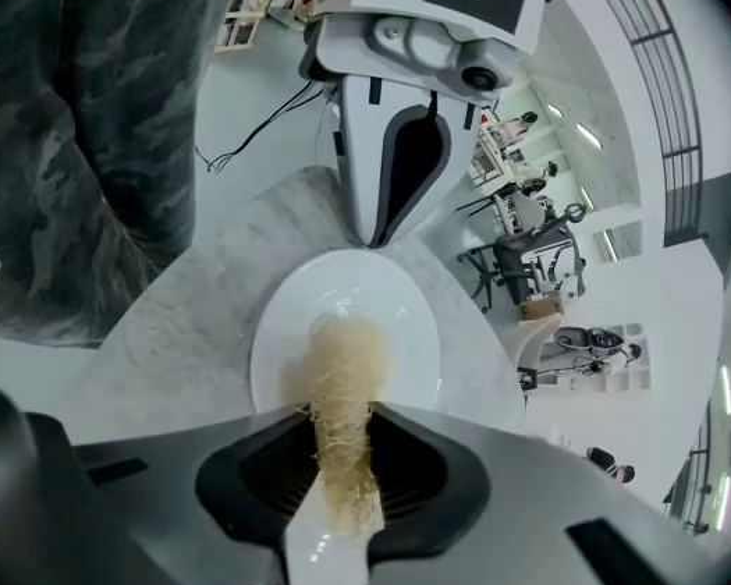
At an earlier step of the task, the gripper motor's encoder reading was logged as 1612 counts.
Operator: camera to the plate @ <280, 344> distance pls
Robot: 10.7 centimeters
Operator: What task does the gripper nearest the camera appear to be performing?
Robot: Cleaning a dish with a held brush
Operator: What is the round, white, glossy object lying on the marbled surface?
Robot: It appears to be a white plate or shallow dish.
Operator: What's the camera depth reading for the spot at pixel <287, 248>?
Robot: 12.7 centimeters
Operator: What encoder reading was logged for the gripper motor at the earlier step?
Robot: The logged encoder reading was 1612 counts.
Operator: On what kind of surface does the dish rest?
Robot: A grey, marble-patterned tabletop
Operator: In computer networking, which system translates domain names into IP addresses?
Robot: The Domain Name System (DNS)
